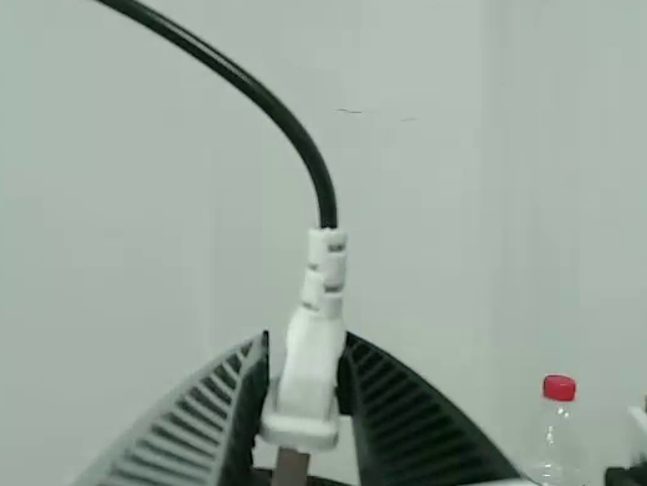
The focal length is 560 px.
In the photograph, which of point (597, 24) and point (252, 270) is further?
point (252, 270)

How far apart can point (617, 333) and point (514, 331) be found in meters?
0.110

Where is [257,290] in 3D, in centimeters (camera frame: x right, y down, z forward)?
(-8.6, 6.2, 73.6)

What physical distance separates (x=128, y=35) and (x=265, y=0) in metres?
0.177

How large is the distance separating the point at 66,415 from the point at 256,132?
1.291ft

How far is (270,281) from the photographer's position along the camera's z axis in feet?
2.407

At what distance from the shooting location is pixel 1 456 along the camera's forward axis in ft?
1.865

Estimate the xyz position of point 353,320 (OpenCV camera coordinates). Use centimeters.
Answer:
(3.9, 10.1, 73.4)

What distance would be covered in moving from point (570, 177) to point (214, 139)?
1.376 feet

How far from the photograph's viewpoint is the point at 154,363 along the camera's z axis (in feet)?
2.384

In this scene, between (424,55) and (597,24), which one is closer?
(597,24)

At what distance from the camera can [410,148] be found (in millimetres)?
684

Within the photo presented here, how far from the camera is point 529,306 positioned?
2.157 feet

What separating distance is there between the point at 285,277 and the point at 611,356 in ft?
1.307

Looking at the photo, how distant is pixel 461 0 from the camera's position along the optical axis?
0.637 m

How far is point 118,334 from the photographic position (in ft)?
2.274

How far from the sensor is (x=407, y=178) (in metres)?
0.692

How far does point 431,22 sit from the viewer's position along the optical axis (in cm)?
65.4

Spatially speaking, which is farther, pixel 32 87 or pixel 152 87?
pixel 152 87

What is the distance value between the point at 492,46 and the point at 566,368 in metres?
0.379

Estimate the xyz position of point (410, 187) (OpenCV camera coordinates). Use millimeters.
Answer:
(108, -69, 693)
